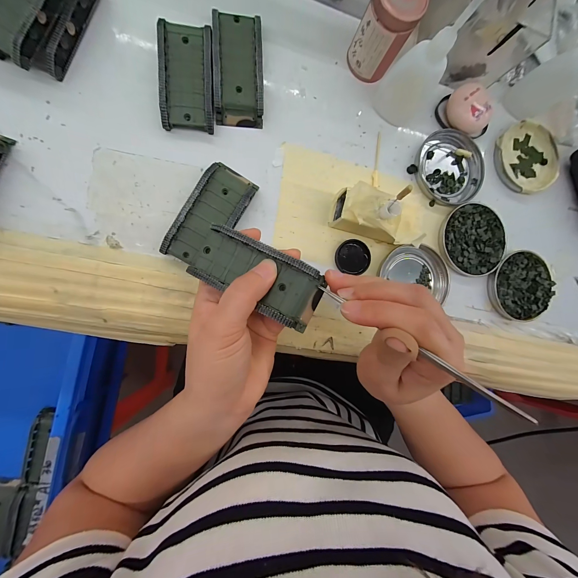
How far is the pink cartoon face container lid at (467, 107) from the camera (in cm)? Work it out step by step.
Endpoints: (434, 110), (492, 110)
Real size: about 6.1 cm
Size in pixels = 492 - 434 = 58 px
Focal length: about 260 px
Depth = focal length * real size / size in pixels = 260 * 6.1 / 58 = 27.3 cm
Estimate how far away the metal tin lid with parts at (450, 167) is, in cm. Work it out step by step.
Endpoints: (445, 128), (445, 206)
Real size: about 8.4 cm
Size in pixels = 206 - 128 = 78 px
Depth = focal length * real size / size in pixels = 260 * 8.4 / 78 = 28.0 cm
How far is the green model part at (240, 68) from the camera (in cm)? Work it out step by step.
Endpoints: (236, 14), (239, 126)
Real size: about 10.2 cm
Size in pixels = sqrt((239 - 236)^2 + (126 - 14)^2) = 112 px
Depth = focal length * real size / size in pixels = 260 * 10.2 / 112 = 23.7 cm
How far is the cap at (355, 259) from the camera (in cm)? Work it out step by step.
Endpoints: (353, 238), (353, 275)
Real size: about 3.7 cm
Size in pixels = 275 - 238 = 37 px
Depth = focal length * real size / size in pixels = 260 * 3.7 / 37 = 26.0 cm
